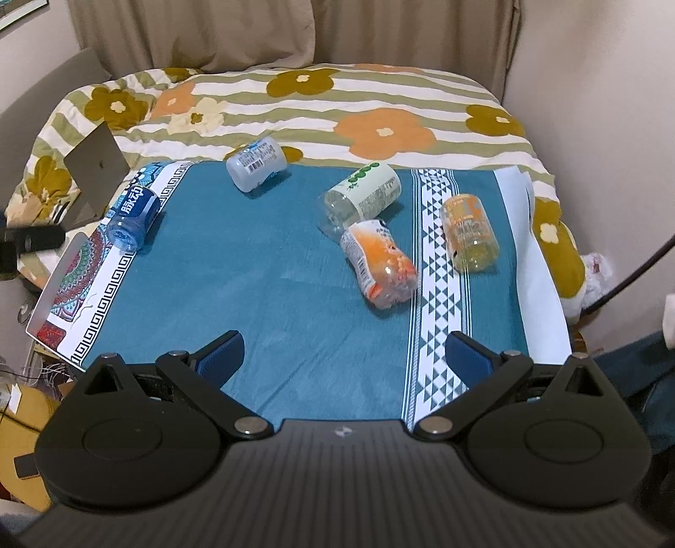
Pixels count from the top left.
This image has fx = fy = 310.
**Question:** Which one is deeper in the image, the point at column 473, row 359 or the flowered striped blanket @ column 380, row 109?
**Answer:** The flowered striped blanket @ column 380, row 109.

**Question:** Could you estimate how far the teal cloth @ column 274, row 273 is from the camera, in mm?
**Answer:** Approximately 374 mm.

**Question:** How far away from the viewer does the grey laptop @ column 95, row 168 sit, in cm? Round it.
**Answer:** Approximately 70 cm.

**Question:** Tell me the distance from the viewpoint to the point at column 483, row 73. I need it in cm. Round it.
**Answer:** Approximately 112 cm.

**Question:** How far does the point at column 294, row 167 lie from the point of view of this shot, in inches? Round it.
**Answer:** Approximately 19 in.

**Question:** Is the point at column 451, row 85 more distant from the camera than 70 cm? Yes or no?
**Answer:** Yes.

